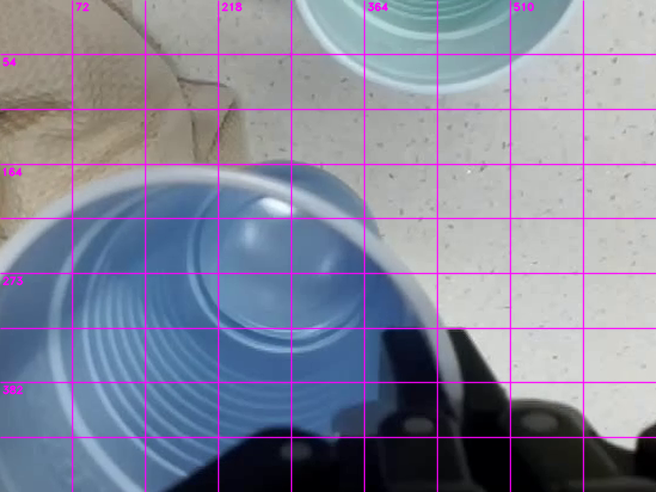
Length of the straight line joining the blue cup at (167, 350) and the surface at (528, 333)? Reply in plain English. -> Straight-line distance, the blue cup at (167, 350) to the surface at (528, 333): 314 mm.
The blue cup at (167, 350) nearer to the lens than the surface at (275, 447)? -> No.
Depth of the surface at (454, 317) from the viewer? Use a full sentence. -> Seen from the camera, the surface at (454, 317) lies at a depth of 501 mm.
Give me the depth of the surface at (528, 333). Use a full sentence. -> Seen from the camera, the surface at (528, 333) lies at a depth of 503 mm.
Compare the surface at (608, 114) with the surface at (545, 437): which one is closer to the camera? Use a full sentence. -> In the depth comparison of the surface at (608, 114) and the surface at (545, 437), the closer one is the surface at (545, 437).
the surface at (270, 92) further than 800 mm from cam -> No.
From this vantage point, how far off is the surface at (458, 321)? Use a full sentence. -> The surface at (458, 321) has a depth from the camera of 503 mm.
